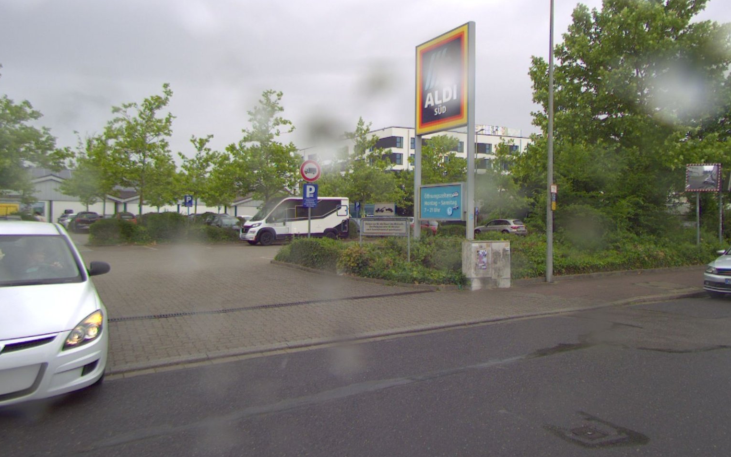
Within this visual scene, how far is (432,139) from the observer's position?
127 feet

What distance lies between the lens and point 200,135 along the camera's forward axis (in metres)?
43.0

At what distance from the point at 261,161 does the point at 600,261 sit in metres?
20.1

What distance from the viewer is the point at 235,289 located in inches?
366

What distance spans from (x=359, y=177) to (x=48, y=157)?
1826 centimetres

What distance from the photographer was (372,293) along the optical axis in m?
9.12

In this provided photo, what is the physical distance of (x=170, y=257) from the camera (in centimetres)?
1491

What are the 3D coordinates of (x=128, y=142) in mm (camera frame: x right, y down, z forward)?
(-12186, -4278, 24313)

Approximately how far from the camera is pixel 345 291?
372 inches

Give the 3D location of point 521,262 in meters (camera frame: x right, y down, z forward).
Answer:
(3.99, 0.83, 12.09)

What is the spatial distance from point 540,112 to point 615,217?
7562 mm

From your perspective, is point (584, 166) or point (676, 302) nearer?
point (676, 302)

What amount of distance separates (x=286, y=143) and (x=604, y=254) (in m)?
21.2

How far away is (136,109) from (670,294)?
2542cm

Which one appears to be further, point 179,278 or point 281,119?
point 281,119

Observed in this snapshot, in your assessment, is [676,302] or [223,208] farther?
[223,208]

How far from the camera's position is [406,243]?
11.5m

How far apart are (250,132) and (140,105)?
6388 mm

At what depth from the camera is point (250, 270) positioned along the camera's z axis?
1172 cm

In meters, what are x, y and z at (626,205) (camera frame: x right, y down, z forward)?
(8.66, -0.75, 15.56)

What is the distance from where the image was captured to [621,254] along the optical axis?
45.3ft

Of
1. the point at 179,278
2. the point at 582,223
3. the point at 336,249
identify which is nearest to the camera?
the point at 179,278

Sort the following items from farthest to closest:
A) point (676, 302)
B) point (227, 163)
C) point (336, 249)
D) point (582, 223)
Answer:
point (227, 163)
point (582, 223)
point (336, 249)
point (676, 302)
